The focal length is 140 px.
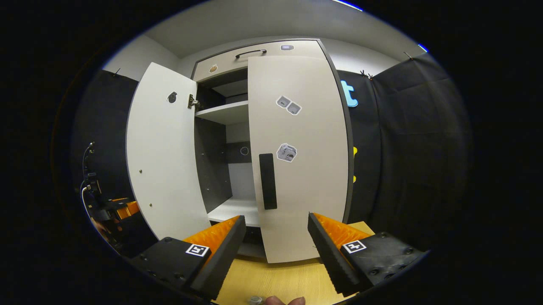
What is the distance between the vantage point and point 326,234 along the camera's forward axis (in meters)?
0.092

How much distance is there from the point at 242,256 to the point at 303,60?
103.7cm

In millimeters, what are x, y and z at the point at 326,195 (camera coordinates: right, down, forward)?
(148, 125, 340)

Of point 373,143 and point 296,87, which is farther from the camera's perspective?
point 373,143

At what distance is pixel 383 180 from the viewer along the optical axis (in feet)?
2.789

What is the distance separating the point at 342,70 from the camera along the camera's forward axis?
0.914 m

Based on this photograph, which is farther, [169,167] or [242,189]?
[242,189]

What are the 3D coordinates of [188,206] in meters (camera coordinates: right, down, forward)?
(-0.275, 0.188, 0.360)

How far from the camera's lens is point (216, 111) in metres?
0.432

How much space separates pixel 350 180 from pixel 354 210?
904 mm

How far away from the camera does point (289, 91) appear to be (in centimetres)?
33.1

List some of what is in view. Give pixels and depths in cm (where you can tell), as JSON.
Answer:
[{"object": "pale wooden tabletop", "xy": [272, 280]}, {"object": "black vertical bar handle", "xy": [267, 181], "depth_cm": 33.2}]

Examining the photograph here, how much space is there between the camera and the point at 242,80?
48.8 cm

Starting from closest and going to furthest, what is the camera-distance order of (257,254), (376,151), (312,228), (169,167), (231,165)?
(312,228) < (169,167) < (257,254) < (231,165) < (376,151)

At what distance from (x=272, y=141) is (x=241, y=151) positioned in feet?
1.365

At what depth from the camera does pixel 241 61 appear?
0.373m

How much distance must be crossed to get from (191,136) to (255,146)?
0.252m

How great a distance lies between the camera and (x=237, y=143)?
72.0cm
